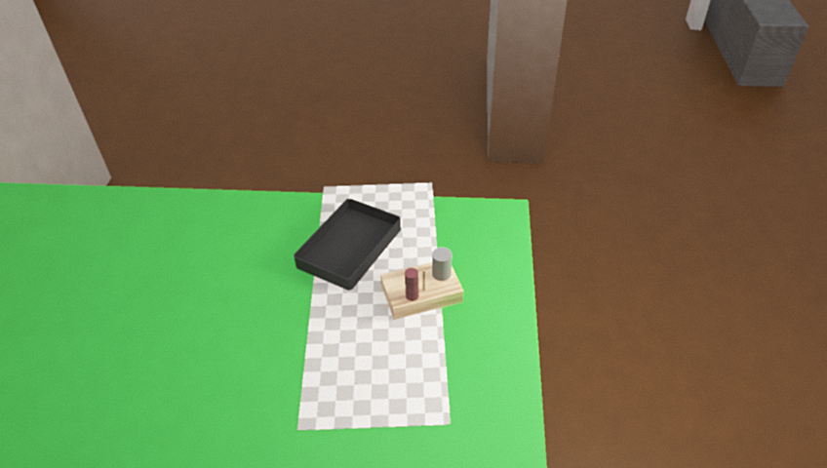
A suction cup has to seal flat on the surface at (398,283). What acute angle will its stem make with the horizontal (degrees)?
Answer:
~90 deg
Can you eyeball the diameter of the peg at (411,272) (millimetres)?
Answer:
~21 millimetres
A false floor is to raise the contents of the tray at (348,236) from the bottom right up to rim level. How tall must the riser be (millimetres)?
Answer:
~25 millimetres
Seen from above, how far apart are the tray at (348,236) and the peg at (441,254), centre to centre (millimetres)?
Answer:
~184 millimetres
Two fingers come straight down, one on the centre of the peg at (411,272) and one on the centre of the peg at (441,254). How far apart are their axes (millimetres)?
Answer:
~66 millimetres
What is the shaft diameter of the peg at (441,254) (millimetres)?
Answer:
~31 millimetres
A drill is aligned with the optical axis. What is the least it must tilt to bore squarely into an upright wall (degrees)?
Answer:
~44 deg
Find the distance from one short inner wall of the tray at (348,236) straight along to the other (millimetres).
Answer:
~167 millimetres
